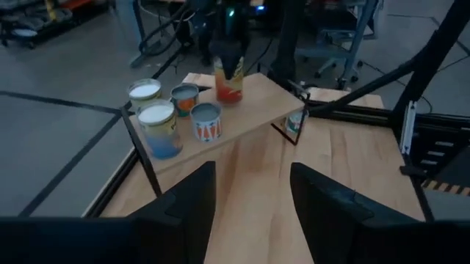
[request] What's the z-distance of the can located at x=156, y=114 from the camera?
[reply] 16.7 inches.
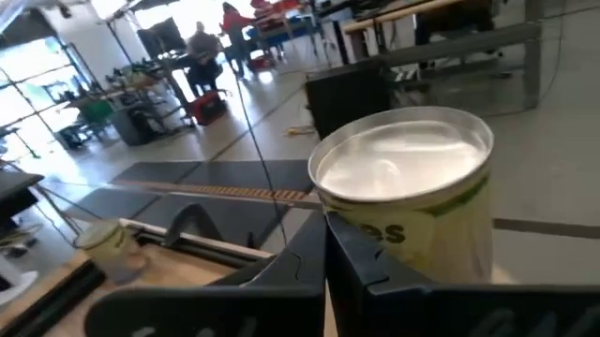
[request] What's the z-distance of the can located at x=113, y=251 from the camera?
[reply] 19.2 inches.
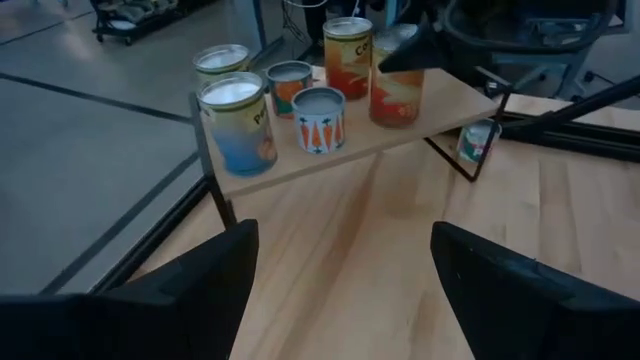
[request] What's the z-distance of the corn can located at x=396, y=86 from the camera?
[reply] 15.2 inches.
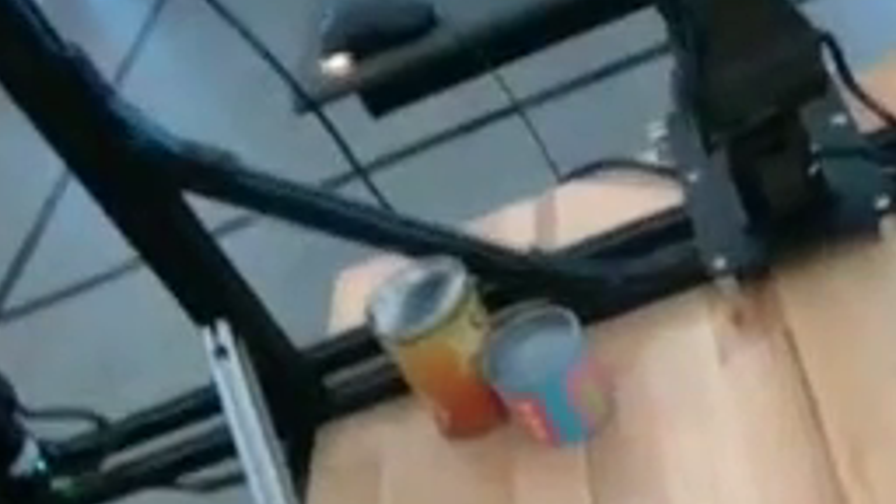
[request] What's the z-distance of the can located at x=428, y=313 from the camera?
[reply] 27.4 inches.
